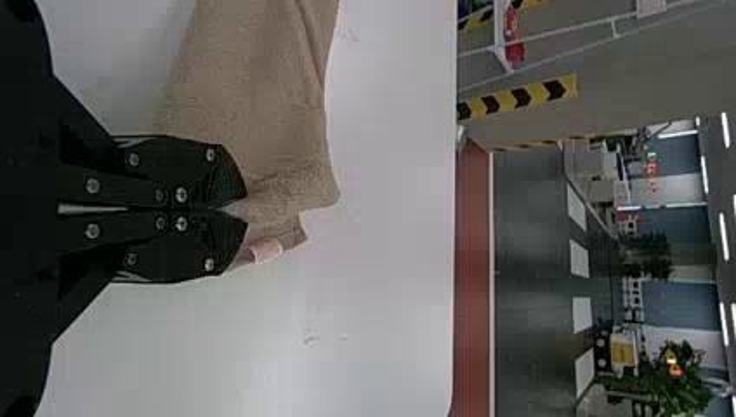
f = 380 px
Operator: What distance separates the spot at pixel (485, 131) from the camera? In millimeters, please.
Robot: Approx. 2732 mm.
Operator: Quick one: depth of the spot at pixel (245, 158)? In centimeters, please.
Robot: Approx. 32 cm.
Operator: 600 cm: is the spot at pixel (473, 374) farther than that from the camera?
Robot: No.
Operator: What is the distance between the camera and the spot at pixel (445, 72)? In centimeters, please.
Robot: Approx. 67 cm.
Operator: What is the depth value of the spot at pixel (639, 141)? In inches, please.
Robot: Approx. 394 in.
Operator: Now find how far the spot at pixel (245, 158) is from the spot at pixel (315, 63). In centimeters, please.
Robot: Approx. 13 cm.
